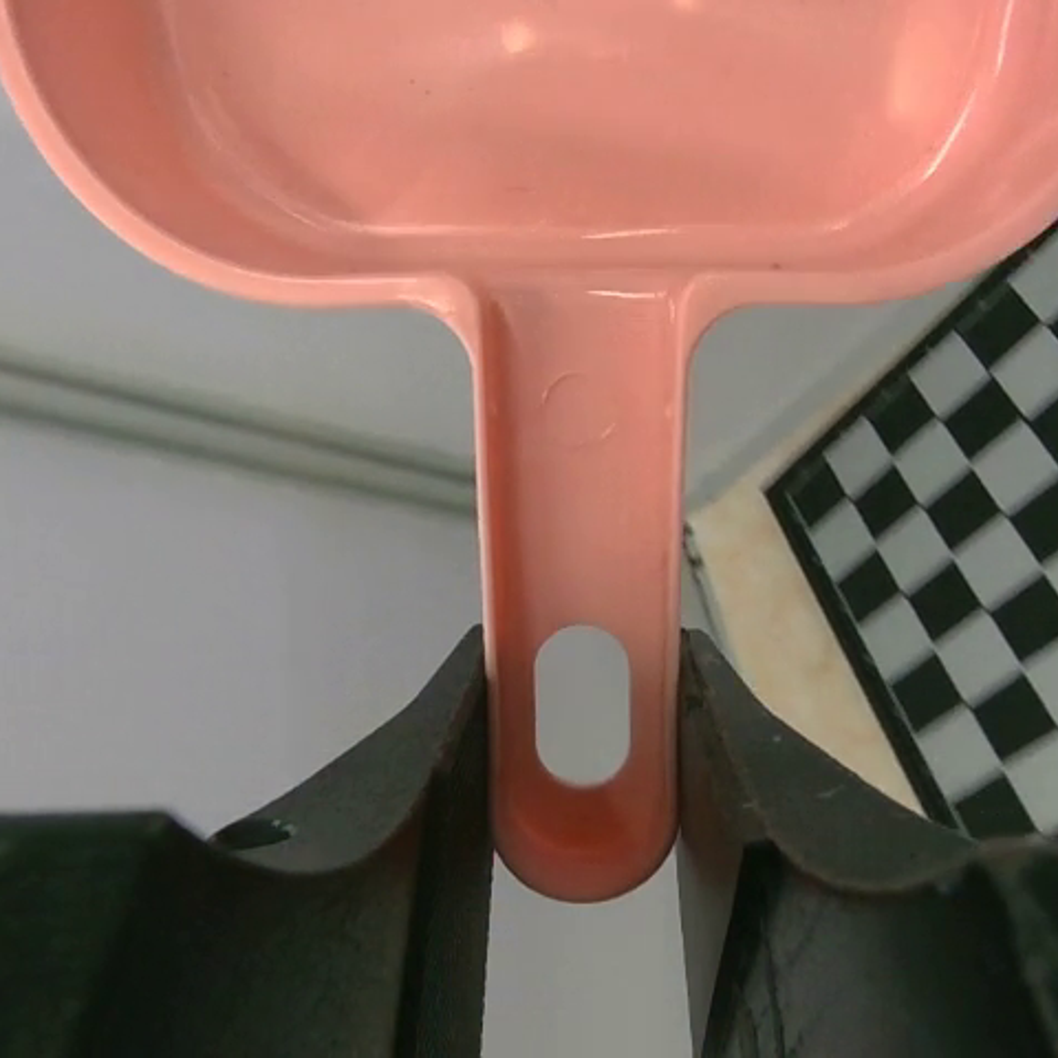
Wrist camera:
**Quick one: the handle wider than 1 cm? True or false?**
True.

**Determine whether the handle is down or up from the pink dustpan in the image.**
down

